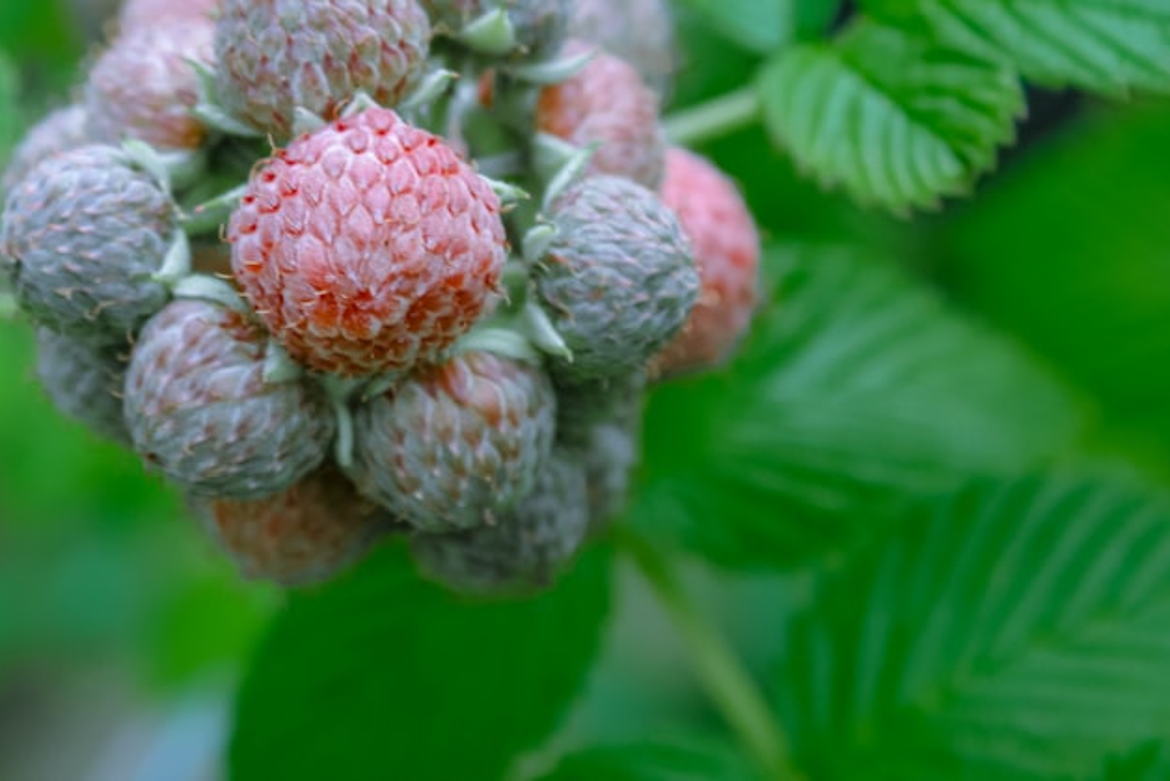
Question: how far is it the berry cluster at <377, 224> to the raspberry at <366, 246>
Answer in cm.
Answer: 0.1 cm

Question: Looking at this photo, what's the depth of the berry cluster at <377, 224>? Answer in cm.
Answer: 10.2 cm

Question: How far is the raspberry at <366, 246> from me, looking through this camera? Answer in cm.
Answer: 10.2 cm

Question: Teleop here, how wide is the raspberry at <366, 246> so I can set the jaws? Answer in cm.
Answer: 1.3 cm

